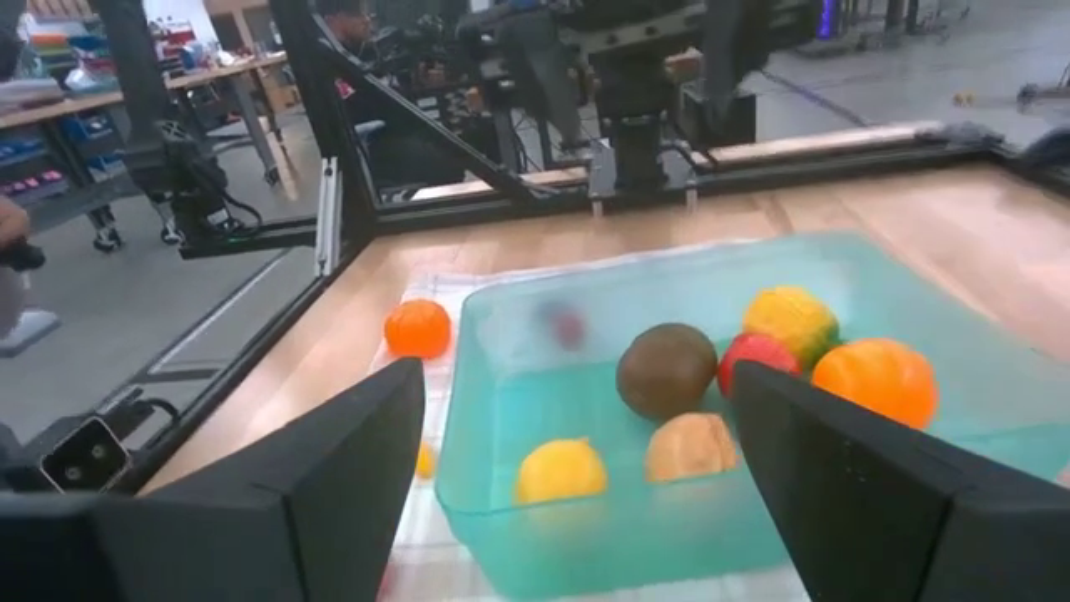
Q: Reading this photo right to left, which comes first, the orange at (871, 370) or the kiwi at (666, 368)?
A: the orange
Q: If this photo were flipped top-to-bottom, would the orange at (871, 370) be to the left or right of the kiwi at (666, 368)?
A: right
